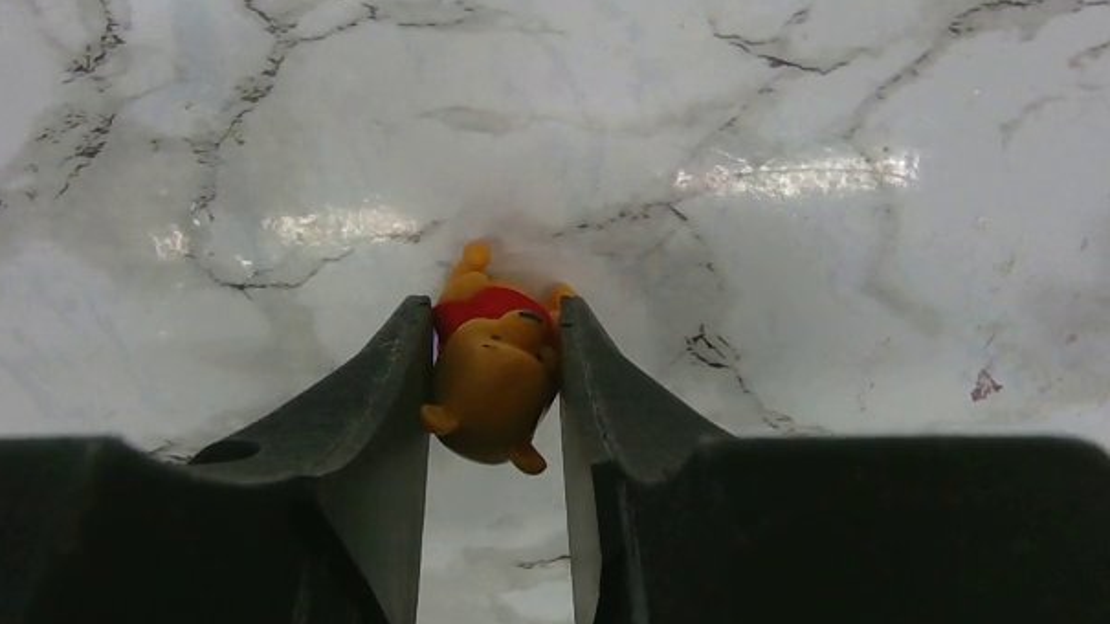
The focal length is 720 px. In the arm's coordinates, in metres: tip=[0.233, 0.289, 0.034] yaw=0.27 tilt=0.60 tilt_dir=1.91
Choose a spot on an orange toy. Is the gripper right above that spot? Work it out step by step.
Orange toy: pixel (496, 373)
Going straight down, the gripper lands at: (498, 315)
Gap right in the picture ≈ 0.001 m
Gap up in the picture ≈ -0.002 m
Picture right, in the arm's axes = (cos(yaw), sin(yaw)) = (cos(0.27), sin(0.27)) = (0.964, 0.267)
Picture up, in the arm's axes = (-sin(yaw), cos(yaw)) = (-0.267, 0.964)
Move = gap right * picture right + gap up * picture up = 0.001 * (0.964, 0.267) + (-0.002) * (-0.267, 0.964) = (0.001, -0.002) m
Target = tip + move = (0.233, 0.289) + (0.001, -0.002) = (0.234, 0.287) m
Length of the move = sqrt(0.001^2 + (-0.002)^2) = 0.002 m
Lined up (within 0.02 m)? 0.002 < 0.02, so yes
